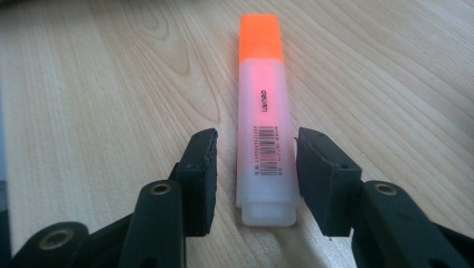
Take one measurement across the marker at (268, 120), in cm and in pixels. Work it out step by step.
Actual size ≈ 2.1 cm
Opposite edges: (238, 120), (290, 120)
Size in the image = 290 − 238 = 52 px
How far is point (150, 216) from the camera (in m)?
0.06
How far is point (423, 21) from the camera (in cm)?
17.1
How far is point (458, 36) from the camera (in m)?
0.16
